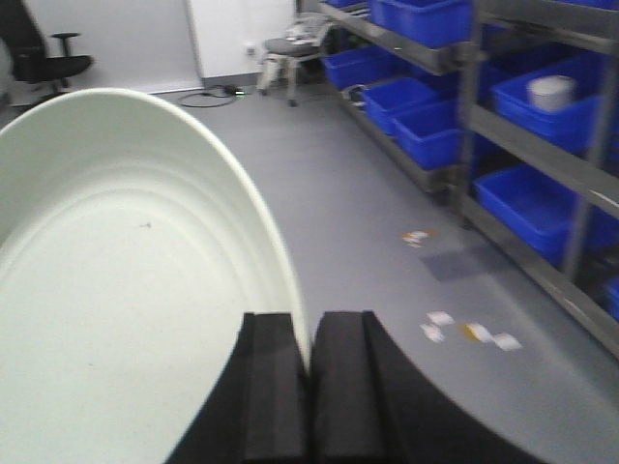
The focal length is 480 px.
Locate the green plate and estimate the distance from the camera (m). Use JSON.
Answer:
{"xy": [117, 291], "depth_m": 0.183}

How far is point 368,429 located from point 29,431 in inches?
6.50

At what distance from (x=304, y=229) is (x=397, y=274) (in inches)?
18.93

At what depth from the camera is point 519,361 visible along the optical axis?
141.6 centimetres

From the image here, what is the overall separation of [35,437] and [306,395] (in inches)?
5.91

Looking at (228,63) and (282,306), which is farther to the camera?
(228,63)

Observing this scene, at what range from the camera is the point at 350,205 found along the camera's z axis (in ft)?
7.26

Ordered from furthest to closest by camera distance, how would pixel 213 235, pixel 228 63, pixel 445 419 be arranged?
pixel 228 63 > pixel 213 235 > pixel 445 419

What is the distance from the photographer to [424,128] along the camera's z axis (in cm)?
230.3

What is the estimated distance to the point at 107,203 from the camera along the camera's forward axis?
188mm

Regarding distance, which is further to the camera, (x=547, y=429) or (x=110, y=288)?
(x=547, y=429)

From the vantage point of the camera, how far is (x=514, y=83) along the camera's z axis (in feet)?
5.53

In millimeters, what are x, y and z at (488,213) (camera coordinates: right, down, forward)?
(679, -12, 1817)

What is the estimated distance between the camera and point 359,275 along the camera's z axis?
1.80 m

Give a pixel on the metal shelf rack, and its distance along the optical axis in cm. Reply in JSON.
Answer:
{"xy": [542, 156], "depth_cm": 152.2}

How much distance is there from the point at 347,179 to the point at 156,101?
2.27 m

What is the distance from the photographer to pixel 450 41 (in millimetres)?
1896

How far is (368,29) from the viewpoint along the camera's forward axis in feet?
7.88

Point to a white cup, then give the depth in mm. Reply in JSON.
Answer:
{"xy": [551, 92], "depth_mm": 1531}

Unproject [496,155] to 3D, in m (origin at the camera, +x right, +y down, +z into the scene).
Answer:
(0.782, -0.256, 2.010)
